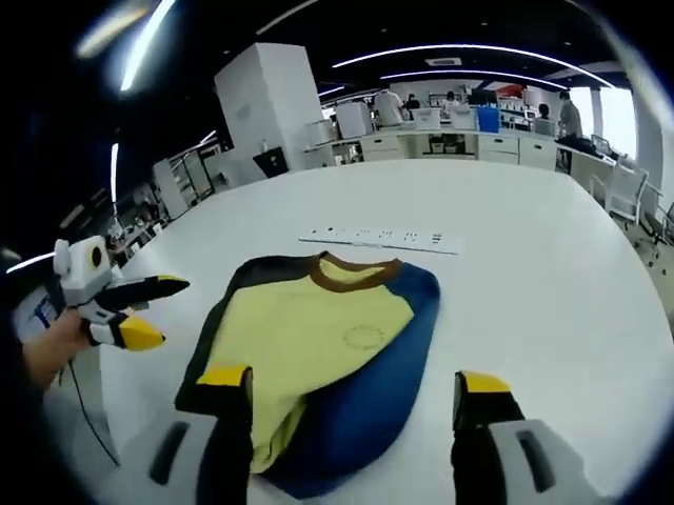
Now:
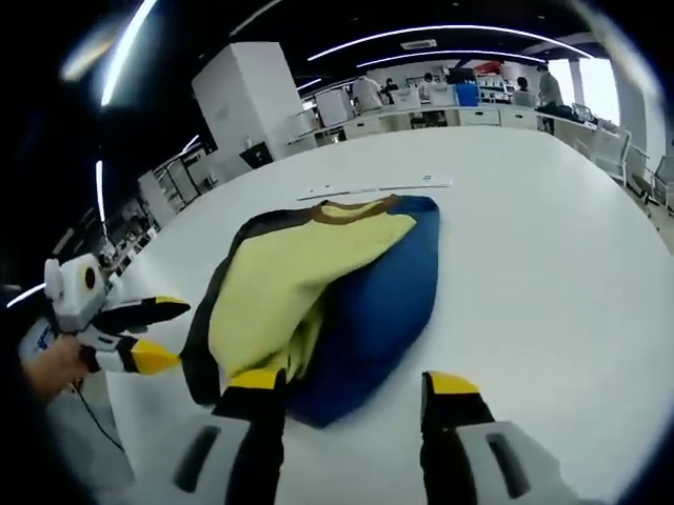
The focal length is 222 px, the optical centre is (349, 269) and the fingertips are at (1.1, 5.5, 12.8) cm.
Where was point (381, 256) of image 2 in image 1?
[370, 361]
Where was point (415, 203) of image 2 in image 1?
[417, 278]
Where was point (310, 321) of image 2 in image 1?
[292, 412]
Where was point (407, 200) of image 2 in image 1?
[409, 271]
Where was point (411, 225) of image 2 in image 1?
[407, 319]
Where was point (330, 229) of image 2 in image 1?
[325, 295]
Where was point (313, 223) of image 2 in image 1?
[309, 281]
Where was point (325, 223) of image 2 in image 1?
[321, 286]
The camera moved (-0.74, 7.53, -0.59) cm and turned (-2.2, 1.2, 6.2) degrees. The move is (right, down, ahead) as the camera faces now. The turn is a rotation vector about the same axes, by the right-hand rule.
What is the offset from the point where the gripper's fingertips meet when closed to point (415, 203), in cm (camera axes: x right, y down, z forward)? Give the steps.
Same point in image 1: (417, 278)
Lens distortion: too large to triangulate
Estimated depth ≈ 26.9 cm
Right of the camera ≈ 8.6 cm
Down from the camera ≈ -8.6 cm
Offset = (right, down, depth) − fingertips = (8.6, -8.6, 26.9) − (1.1, 5.5, 12.8) = (7.5, -14.1, 14.1) cm
Is that point where the fingertips would close? no
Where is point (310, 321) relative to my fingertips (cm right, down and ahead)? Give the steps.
Same point in image 1: (292, 412)
Lens distortion: too large to triangulate
Estimated depth ≈ 15.3 cm
Right of the camera ≈ -2.8 cm
Down from the camera ≈ 3.7 cm
Offset = (right, down, depth) − fingertips = (-2.8, 3.7, 15.3) − (1.1, 5.5, 12.8) = (-3.9, -1.8, 2.5) cm
Is that point where the fingertips would close? no
